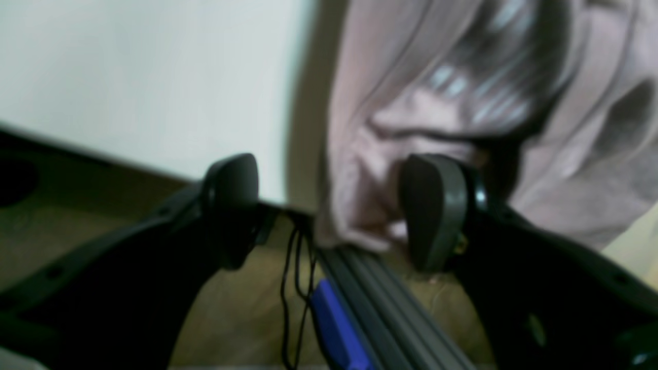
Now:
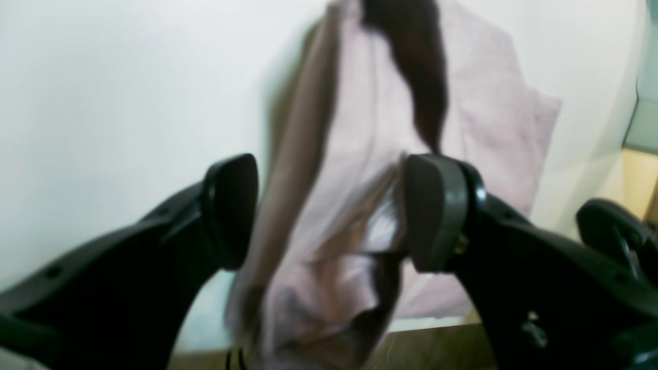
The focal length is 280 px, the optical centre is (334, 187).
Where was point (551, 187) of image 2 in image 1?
out of view
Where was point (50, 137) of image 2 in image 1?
out of view
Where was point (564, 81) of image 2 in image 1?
out of view
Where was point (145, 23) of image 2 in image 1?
out of view
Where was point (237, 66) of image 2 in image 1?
out of view
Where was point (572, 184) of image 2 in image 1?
out of view
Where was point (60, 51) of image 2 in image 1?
out of view
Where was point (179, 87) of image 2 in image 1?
out of view
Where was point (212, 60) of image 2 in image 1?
out of view
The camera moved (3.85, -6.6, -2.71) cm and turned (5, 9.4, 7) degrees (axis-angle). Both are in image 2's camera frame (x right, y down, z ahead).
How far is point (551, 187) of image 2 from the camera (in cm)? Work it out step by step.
Match in image 1: out of view, so can't triangulate
Estimated depth ~ 35.1 cm
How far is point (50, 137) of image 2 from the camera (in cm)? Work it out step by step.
Match in image 1: out of view, so can't triangulate
Estimated depth ~ 9.5 cm
